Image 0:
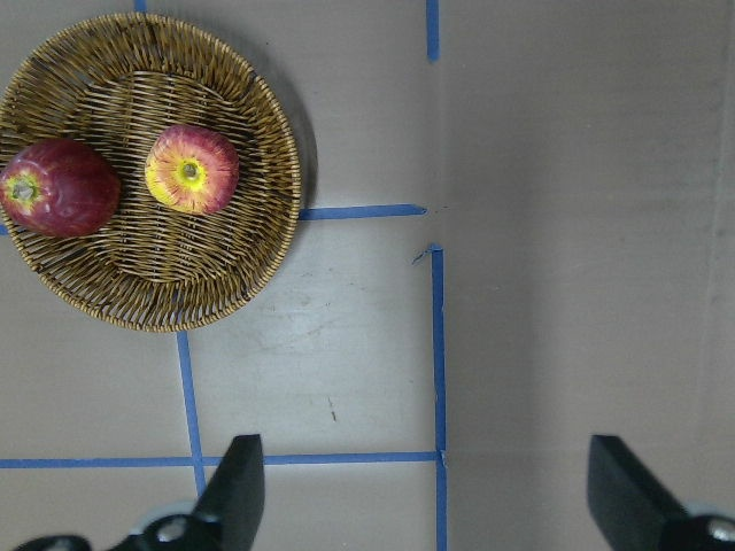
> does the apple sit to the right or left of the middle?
left
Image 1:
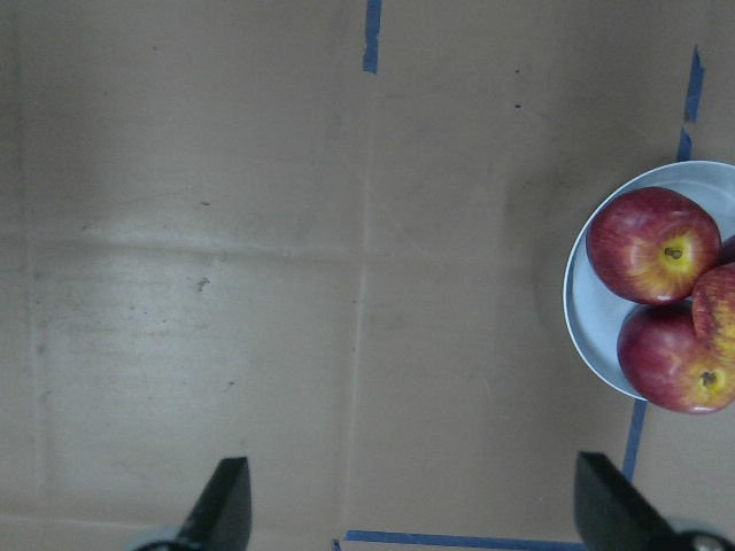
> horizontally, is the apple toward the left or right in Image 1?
right
